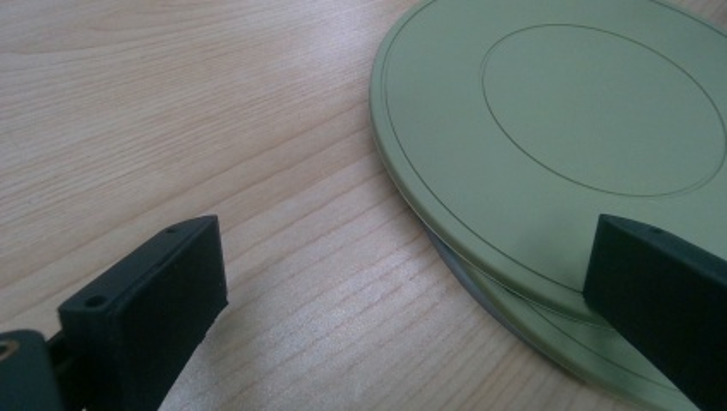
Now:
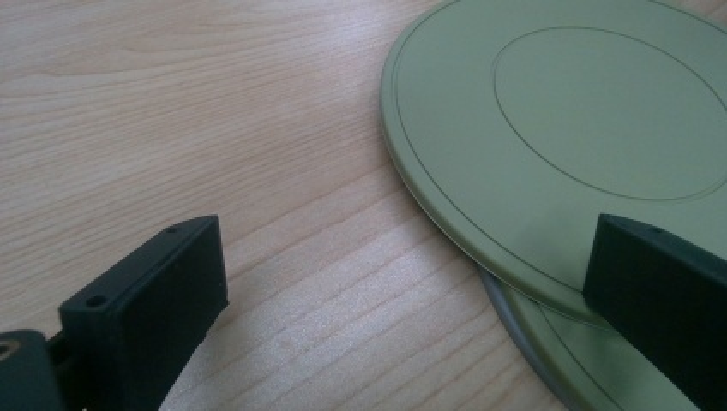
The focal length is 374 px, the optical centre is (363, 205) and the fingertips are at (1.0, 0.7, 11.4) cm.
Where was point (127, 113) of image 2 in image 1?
[93, 84]
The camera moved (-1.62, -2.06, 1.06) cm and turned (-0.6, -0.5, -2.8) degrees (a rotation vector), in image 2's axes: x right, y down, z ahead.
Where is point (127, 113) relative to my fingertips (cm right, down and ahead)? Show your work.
Match in image 1: (93, 84)
Lens distortion: small
Without the rotation = (93, 84) rotated by (0.6, 0.5, 2.8) degrees = (103, 67)
Disparity in y = 67 − 113 = -46 px
Pixels from centre = 67 − 205 = -138 px
Depth = (focal length × move down − pixels from centre × move ahead) / disparity = (374 × (-2.06) − (-138) × 1.06) / (-46) = (-770.44 − (-146.28)) / (-46) = -624.16 / (-46) = 13.6 cm
Right of the camera = (x − centre x) × depth / focal length = (127 − 363) × 13.6 / 374 = -8.6 cm
Down from the camera = (y − centre y) × depth / focal length = (113 − 205) × 13.6 / 374 = -3.3 cm
Offset = (right, down, depth) − fingertips = (-8.6, -3.3, 13.6) − (1.0, 0.7, 11.4) = (-9.6, -4.0, 2.2) cm
Is that point where the fingertips would close? no
